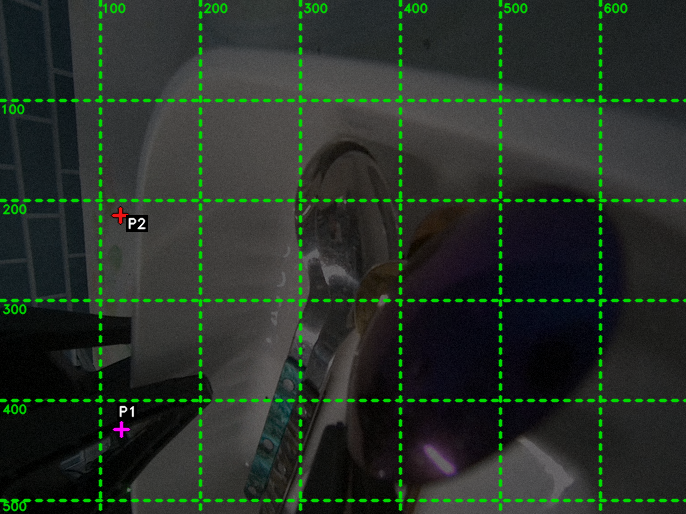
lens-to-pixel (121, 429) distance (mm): 114
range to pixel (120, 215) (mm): 333
